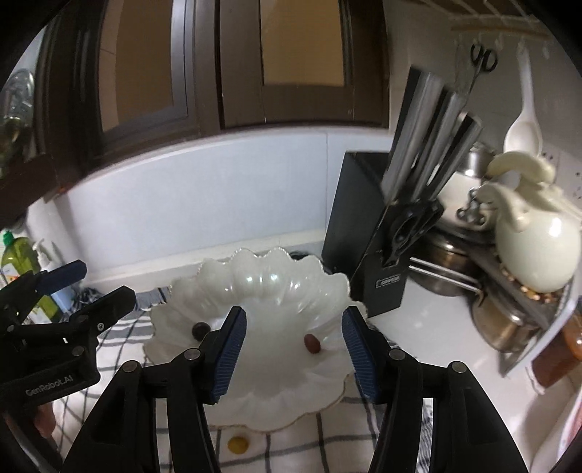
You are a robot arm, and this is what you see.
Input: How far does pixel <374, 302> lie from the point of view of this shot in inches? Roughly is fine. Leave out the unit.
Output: 12
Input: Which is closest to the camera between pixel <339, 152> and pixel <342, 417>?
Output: pixel <342, 417>
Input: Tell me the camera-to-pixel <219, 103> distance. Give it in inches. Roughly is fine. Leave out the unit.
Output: 13
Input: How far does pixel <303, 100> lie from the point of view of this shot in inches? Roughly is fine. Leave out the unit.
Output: 14
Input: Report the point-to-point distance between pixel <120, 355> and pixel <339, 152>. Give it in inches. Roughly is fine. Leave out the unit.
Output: 20
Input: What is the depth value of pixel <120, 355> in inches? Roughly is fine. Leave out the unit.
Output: 10
